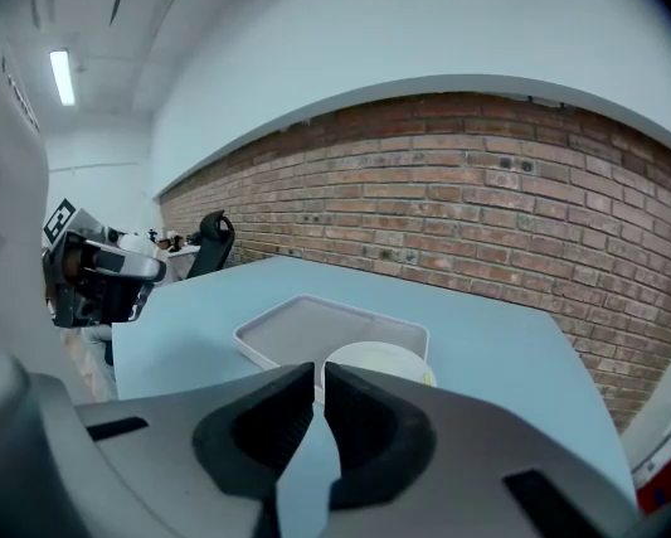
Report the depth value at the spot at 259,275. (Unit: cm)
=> 71.2 cm or so.
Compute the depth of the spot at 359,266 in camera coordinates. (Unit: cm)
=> The depth is 81.2 cm.
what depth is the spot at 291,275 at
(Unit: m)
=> Estimated at 0.725 m.
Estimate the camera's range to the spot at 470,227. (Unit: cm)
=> Depth: 55.8 cm.
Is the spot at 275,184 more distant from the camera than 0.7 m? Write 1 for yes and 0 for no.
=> 1
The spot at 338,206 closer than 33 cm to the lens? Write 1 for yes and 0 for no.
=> 0
